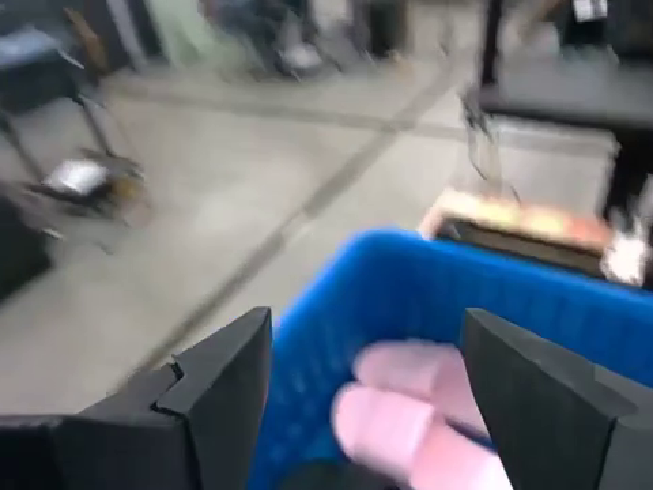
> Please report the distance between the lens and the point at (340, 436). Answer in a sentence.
The distance between the lens and the point at (340, 436) is 551 mm.
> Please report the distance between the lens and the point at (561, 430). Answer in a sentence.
The distance between the lens and the point at (561, 430) is 67 mm.
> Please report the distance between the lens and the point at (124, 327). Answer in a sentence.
The distance between the lens and the point at (124, 327) is 2053 mm.
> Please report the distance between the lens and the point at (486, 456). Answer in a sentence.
The distance between the lens and the point at (486, 456) is 494 mm.
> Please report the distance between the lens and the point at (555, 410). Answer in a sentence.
The distance between the lens and the point at (555, 410) is 69 mm.
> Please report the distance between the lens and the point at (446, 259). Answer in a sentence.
The distance between the lens and the point at (446, 259) is 557 mm.
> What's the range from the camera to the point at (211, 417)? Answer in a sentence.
The image puts the point at (211, 417) at a depth of 65 mm.
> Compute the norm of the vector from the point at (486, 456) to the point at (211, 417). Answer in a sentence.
The point at (211, 417) lies at a distance from the point at (486, 456) of about 519 mm.
